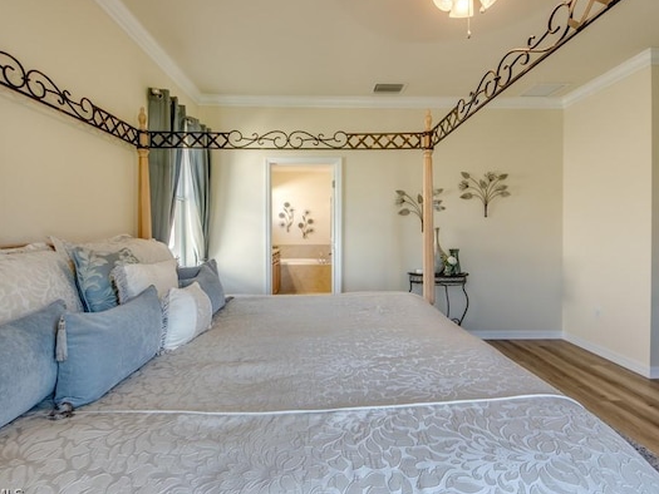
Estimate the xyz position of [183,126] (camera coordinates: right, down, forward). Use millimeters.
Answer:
(-1258, -1055, 2937)

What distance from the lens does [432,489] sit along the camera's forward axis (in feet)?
2.14

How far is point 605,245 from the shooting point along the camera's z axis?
3.24m

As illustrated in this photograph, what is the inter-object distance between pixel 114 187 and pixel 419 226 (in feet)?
9.44

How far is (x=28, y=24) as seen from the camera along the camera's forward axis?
1549 mm

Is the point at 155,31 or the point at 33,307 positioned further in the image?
the point at 155,31

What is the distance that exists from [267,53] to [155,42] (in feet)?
2.77

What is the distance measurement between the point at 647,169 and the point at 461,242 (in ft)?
5.55

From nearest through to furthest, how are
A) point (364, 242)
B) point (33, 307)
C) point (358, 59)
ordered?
point (33, 307)
point (358, 59)
point (364, 242)

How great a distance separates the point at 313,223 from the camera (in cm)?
682

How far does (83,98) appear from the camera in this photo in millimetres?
1873

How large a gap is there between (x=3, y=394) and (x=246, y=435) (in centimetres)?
56

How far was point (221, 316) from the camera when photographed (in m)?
1.92

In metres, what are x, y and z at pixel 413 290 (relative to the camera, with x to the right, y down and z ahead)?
(0.96, 0.49, 3.78)

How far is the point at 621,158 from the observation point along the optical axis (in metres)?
3.02

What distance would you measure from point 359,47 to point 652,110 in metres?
2.53

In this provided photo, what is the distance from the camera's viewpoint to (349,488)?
658 millimetres

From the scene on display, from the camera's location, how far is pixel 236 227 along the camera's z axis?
3756 millimetres

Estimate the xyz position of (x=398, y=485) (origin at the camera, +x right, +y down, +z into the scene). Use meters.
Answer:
(0.14, 0.47, 0.66)

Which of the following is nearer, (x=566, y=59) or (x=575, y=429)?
(x=575, y=429)

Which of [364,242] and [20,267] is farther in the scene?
[364,242]

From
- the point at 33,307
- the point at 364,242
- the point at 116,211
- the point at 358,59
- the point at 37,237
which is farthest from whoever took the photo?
the point at 364,242

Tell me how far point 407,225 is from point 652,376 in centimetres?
250
